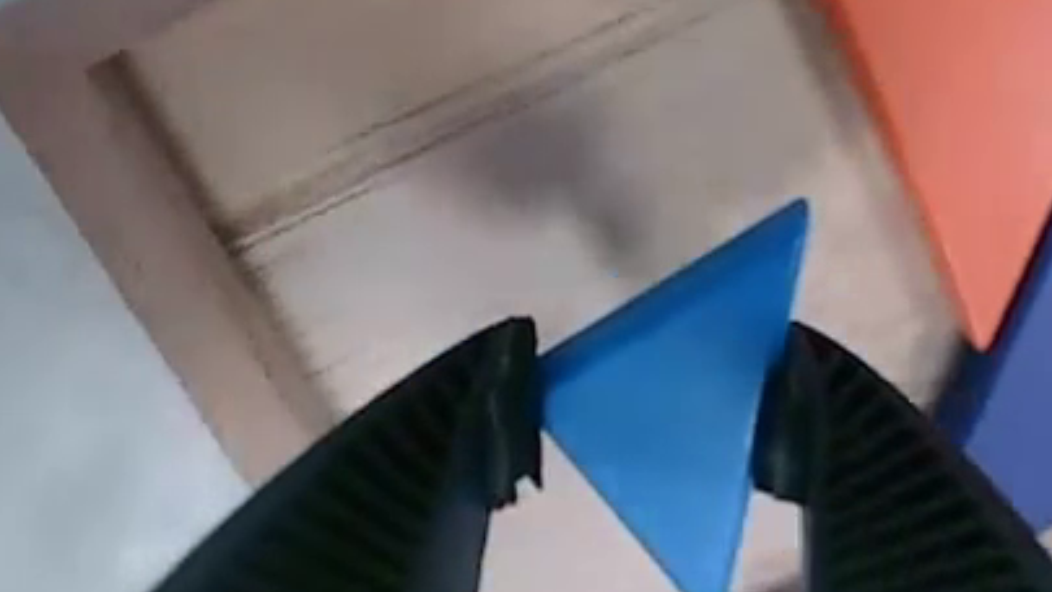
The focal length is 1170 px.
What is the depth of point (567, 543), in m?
0.148
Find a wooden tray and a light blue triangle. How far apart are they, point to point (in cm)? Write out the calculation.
Wooden tray: pixel (494, 55), depth ~ 12.9 cm
Light blue triangle: pixel (655, 388), depth ~ 11.6 cm
Gap in the image plane ~ 3.9 cm
Depth gap = 12.9 - 11.6 = 1.3 cm
Total distance = sqrt(gap in the image plane**2 + depth gap**2) = sqrt(3.9**2 + 1.3**2) = 4.1 cm
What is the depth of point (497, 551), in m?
0.148
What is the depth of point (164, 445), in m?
0.142
